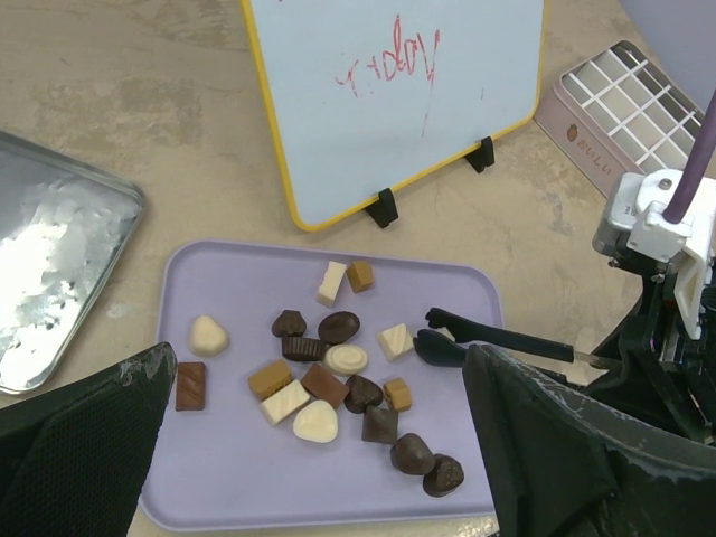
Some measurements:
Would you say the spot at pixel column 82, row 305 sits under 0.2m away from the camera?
no

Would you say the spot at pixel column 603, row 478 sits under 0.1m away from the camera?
yes

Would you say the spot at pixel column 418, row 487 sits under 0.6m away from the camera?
yes

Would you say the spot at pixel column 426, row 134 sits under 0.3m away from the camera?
no

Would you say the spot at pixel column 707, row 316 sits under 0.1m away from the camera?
no

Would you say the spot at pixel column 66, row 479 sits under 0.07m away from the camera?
no

